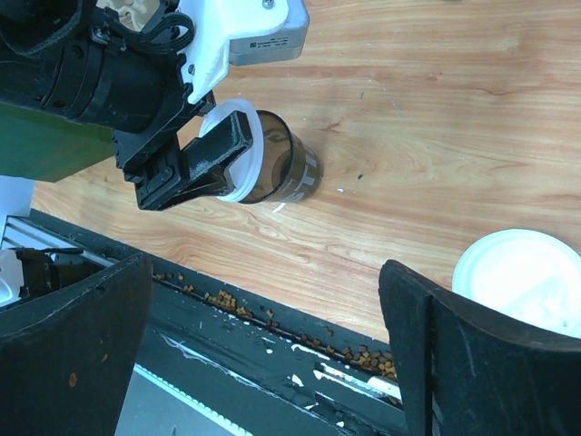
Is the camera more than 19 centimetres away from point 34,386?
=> No.
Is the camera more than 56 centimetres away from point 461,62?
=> No.
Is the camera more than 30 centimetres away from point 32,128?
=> Yes.
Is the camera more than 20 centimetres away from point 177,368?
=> Yes.
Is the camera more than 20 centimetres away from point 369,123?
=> Yes.
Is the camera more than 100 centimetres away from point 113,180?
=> No.
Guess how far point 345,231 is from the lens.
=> Looks like 41.0 centimetres.
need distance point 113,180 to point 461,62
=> I'd say 51.2 centimetres.
